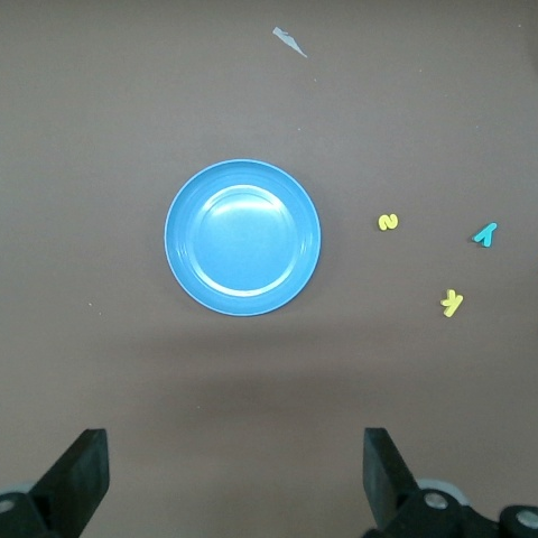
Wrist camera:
remaining gripper advance to the blue plate located at (242, 232) in centimetres? Roughly is fine. Spell it out.
=> Forty-one centimetres.
vertical offset, wrist-cam image, gripper line to the blue plate located at (242, 232)
Give it in centimetres. Roughly is fine. Spell it out.
=> Eight centimetres up.
